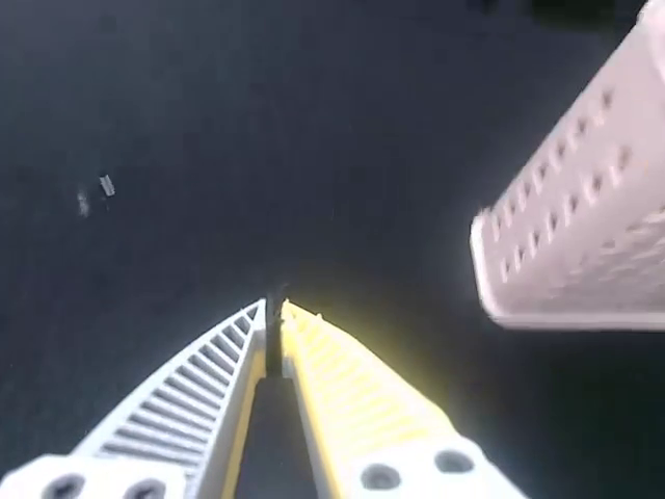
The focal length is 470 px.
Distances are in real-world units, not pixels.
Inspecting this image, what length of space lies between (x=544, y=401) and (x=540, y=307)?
55mm

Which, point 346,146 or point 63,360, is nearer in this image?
point 63,360

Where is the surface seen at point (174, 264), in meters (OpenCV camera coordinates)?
(-0.087, 0.012, 0.281)

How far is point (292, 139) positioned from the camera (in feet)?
1.097

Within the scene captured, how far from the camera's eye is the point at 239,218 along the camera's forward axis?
0.987ft

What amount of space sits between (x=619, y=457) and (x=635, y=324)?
74mm

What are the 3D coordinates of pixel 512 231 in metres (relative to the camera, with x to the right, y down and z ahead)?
(0.102, -0.007, 0.252)

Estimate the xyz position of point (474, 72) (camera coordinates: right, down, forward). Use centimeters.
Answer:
(12.3, -13.8, 38.1)

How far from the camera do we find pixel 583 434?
26.1 cm

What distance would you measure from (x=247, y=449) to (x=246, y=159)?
0.182 metres

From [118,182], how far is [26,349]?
11.2 cm

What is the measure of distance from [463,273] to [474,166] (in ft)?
0.283

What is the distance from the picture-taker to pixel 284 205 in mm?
309

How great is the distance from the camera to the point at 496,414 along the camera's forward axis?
10.26 inches

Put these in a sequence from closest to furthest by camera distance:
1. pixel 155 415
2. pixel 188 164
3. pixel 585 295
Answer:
pixel 155 415 < pixel 585 295 < pixel 188 164

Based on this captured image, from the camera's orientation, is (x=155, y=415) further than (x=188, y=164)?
No

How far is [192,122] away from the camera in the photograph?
332 mm

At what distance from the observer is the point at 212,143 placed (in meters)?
0.326

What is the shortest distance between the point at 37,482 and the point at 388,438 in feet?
0.182

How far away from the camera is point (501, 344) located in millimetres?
279

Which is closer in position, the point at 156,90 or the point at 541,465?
the point at 541,465

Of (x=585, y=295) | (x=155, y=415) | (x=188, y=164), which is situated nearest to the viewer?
(x=155, y=415)

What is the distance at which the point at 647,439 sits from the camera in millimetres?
263
